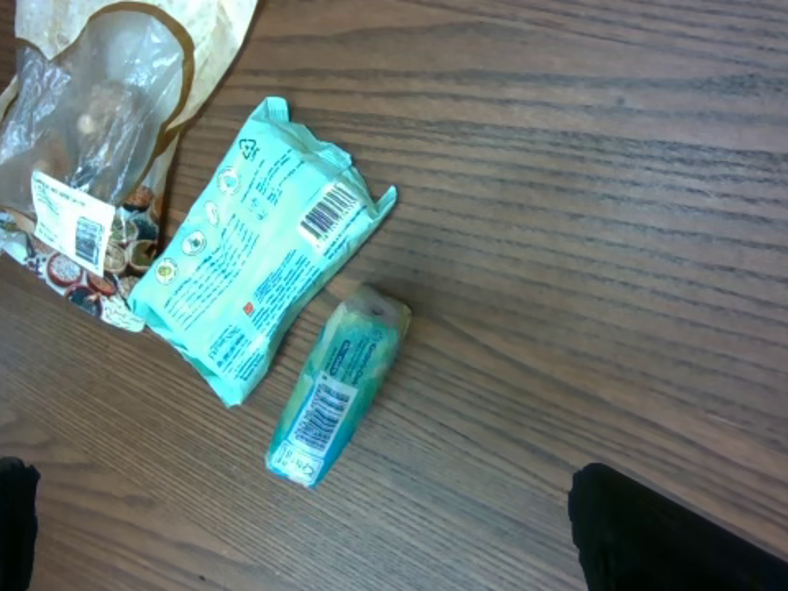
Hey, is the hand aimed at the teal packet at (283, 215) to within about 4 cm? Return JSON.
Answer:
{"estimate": true}
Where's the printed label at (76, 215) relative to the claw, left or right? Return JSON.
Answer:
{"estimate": "left"}
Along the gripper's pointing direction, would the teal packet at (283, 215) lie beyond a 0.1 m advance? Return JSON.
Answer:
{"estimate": true}
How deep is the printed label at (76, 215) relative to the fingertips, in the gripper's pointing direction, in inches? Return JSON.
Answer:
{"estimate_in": 7.1}
